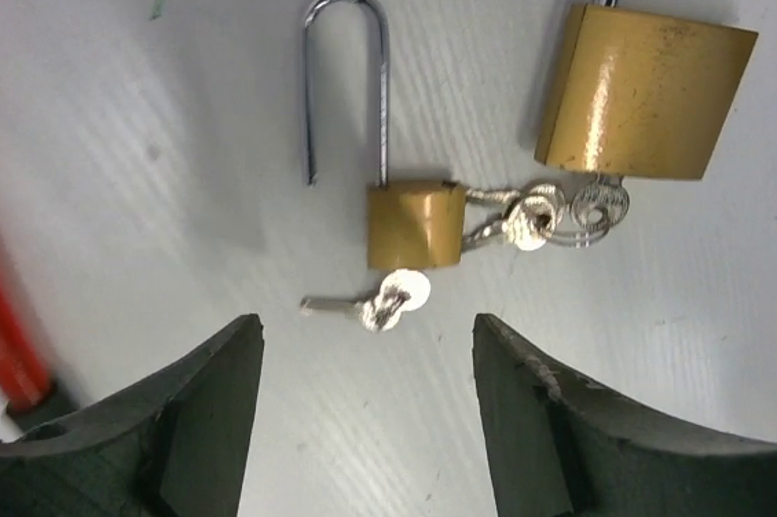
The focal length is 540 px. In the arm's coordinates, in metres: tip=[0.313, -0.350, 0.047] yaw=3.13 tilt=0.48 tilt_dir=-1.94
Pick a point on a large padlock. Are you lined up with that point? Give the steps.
Large padlock: at (642, 92)
Where the gripper would land: (349, 274)
Error right in the picture ≈ 0.081 m
Error up in the picture ≈ 0.059 m
Picture right, in the arm's axes = (cos(yaw), sin(yaw)) = (cos(3.13), sin(3.13)) = (-1.000, 0.012)
Picture up, in the arm's axes = (-sin(yaw), cos(yaw)) = (-0.012, -1.000)
Move = error right × picture right + error up × picture up = 0.081 × (-1.000, 0.012) + 0.059 × (-0.012, -1.000) = (-0.082, -0.058) m
New position = tip + move = (0.313, -0.350) + (-0.082, -0.058) = (0.231, -0.408) m
Distance to move = √((-0.082)² + (-0.058)²) = 0.100 m
Lined up (within 0.02 m)? 0.100 ≥ 0.02, so no
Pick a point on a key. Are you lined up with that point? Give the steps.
Key: at (597, 205)
Where the gripper would land: (349, 274)
Error right in the picture ≈ 0.080 m
Error up in the picture ≈ 0.022 m
Picture right, in the arm's axes = (cos(yaw), sin(yaw)) = (cos(3.13), sin(3.13)) = (-1.000, 0.012)
Picture up, in the arm's axes = (-sin(yaw), cos(yaw)) = (-0.012, -1.000)
Move = error right × picture right + error up × picture up = 0.080 × (-1.000, 0.012) + 0.022 × (-0.012, -1.000) = (-0.080, -0.021) m
New position = tip + move = (0.313, -0.350) + (-0.080, -0.021) = (0.233, -0.371) m
Distance to move = √((-0.080)² + (-0.021)²) = 0.083 m
Lined up (within 0.02 m)? 0.083 ≥ 0.02, so no
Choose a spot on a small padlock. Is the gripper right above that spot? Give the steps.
Small padlock: at (413, 223)
Where the gripper would land: (349, 274)
Error right in the picture ≈ 0.018 m
Error up in the picture ≈ 0.022 m
Picture right, in the arm's axes = (cos(yaw), sin(yaw)) = (cos(3.13), sin(3.13)) = (-1.000, 0.012)
Picture up, in the arm's axes = (-sin(yaw), cos(yaw)) = (-0.012, -1.000)
Move = error right × picture right + error up × picture up = 0.018 × (-1.000, 0.012) + 0.022 × (-0.012, -1.000) = (-0.018, -0.022) m
New position = tip + move = (0.313, -0.350) + (-0.018, -0.022) = (0.295, -0.372) m
Distance to move = √((-0.018)² + (-0.022)²) = 0.028 m
Lined up (within 0.02 m)? 0.028 ≥ 0.02, so no
